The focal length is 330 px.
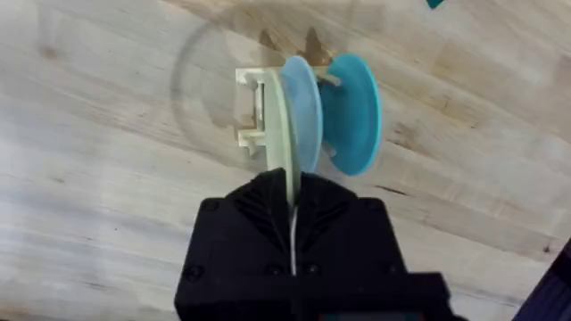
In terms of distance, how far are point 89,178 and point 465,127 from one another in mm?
449

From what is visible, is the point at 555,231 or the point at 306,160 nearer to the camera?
the point at 306,160

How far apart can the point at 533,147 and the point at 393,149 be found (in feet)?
0.690

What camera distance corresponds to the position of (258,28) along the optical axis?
0.332 meters

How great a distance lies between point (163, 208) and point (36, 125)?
15.0 cm

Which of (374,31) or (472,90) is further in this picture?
(472,90)

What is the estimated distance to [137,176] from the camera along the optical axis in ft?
1.183

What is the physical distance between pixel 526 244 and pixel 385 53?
395 mm

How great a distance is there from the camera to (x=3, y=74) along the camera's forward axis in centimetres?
30.4

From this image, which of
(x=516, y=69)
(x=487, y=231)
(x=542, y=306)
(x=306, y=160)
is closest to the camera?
(x=306, y=160)

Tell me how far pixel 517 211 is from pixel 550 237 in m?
0.093

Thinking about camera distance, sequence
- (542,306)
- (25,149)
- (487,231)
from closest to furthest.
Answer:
(25,149) < (487,231) < (542,306)

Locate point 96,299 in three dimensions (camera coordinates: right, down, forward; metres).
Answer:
(-0.237, 0.177, 0.402)

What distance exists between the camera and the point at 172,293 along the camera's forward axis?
0.419m

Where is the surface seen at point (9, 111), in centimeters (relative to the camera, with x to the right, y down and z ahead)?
(-27.1, -4.4, 31.6)

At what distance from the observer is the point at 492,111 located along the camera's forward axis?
41.6 centimetres

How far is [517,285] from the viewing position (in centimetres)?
53.9

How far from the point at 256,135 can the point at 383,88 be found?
0.157 m

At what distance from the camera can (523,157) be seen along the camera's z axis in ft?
1.480

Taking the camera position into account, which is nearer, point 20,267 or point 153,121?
point 153,121

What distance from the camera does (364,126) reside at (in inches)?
11.07

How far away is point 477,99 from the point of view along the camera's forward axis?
0.407m

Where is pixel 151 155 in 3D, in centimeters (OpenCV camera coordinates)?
(-15.0, 0.0, 35.5)
